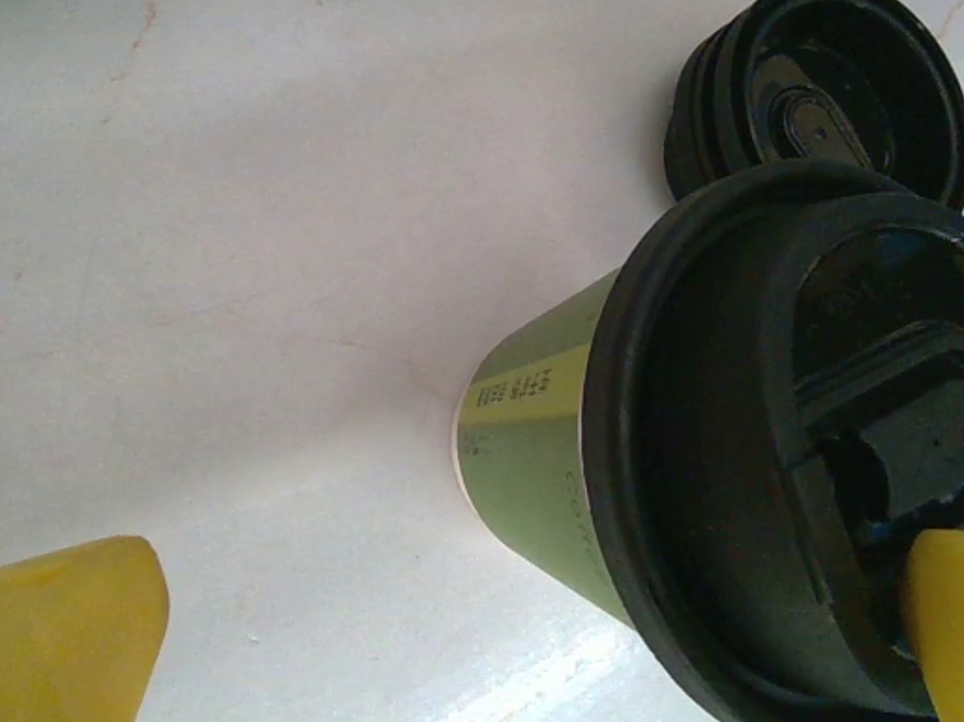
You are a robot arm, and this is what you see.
(1) Left/right offset of the loose black lid with respect to the end effector in millimetres?
Solution: right by 93 mm
(2) Work out whether, in its camera frame, the gripper shifts up or down to point straight at the loose black lid.
Solution: up
(3) how far forward must the claw go to be level with the loose black lid
[millimetres]
Solution: approx. 173 mm
